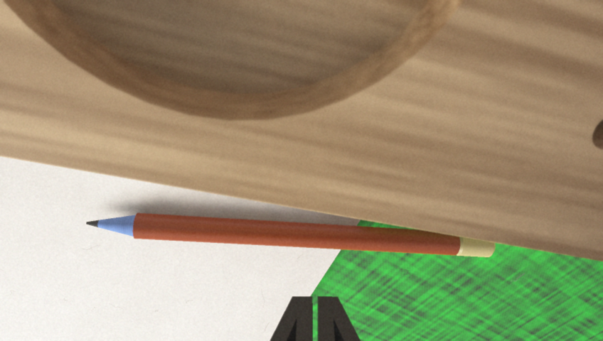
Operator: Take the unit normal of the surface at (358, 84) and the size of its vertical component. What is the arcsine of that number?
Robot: 0°
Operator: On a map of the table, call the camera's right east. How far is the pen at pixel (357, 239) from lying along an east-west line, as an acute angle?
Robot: 8°
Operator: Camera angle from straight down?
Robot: 35°
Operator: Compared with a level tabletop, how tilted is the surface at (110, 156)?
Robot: 0°
